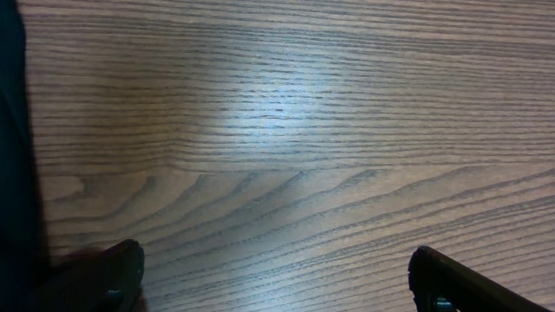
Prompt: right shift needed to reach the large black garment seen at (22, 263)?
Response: no

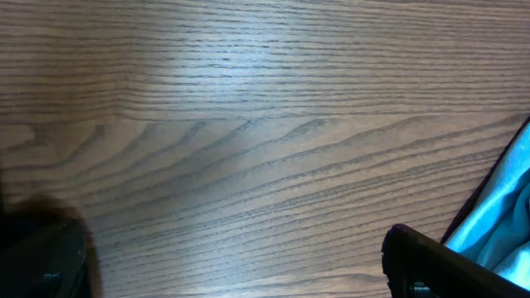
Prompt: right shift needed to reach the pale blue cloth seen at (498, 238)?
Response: yes

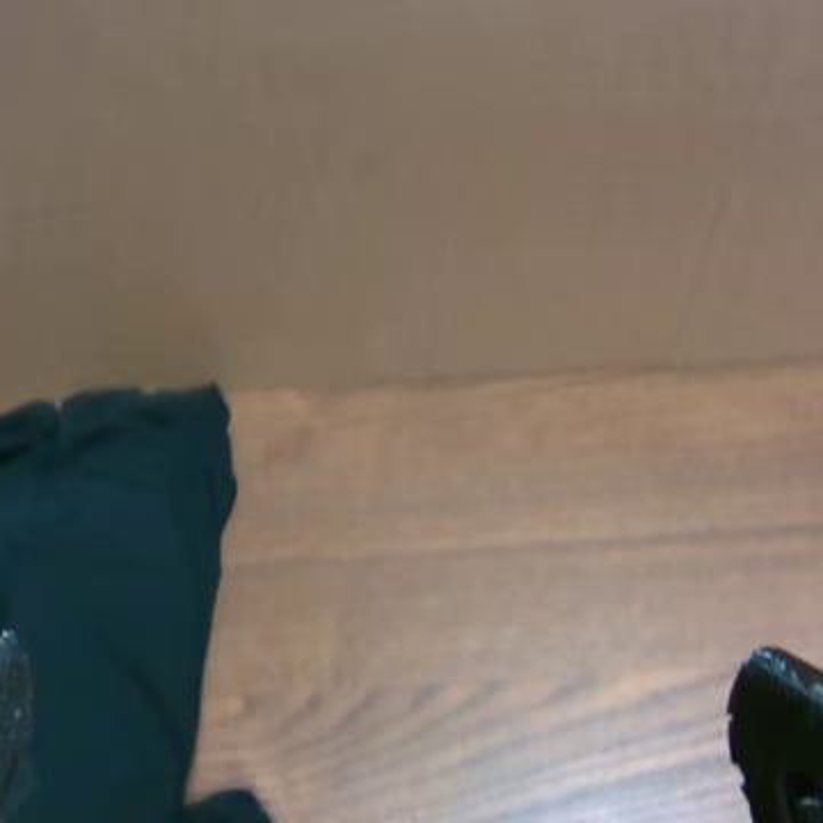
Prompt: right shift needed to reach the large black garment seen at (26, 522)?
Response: no

